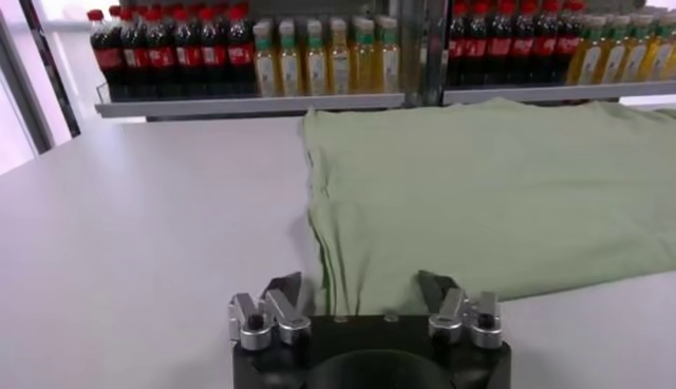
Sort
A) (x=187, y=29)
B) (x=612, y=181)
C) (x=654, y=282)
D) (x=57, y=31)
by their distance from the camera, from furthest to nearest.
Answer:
(x=57, y=31)
(x=187, y=29)
(x=612, y=181)
(x=654, y=282)

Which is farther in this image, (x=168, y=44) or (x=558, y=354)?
(x=168, y=44)

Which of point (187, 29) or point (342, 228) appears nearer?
point (342, 228)

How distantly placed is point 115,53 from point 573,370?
3.817 feet

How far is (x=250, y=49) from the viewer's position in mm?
970

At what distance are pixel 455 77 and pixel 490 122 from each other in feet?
1.989

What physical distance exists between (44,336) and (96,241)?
9.6cm

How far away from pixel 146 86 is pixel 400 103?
2.425 ft

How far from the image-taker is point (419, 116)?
1.784 feet

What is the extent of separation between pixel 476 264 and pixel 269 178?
22.8 cm

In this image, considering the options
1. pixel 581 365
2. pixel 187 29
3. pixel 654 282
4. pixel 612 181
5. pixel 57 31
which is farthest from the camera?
pixel 57 31

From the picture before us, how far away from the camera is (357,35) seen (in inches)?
39.08

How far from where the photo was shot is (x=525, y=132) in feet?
1.597

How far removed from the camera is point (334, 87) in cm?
103.1

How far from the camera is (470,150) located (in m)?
0.437

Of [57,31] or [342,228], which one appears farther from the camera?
[57,31]

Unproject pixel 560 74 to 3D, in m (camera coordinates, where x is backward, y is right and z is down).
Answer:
(-1.075, 0.692, -0.390)

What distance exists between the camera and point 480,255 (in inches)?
10.21

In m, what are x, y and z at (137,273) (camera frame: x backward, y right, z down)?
(-0.249, -0.144, 0.052)

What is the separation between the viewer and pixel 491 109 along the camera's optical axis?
564 millimetres

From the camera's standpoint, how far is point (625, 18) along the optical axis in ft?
3.348

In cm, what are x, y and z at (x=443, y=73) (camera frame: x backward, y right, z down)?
(-91.8, 27.7, -33.4)

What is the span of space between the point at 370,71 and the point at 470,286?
90.7 centimetres
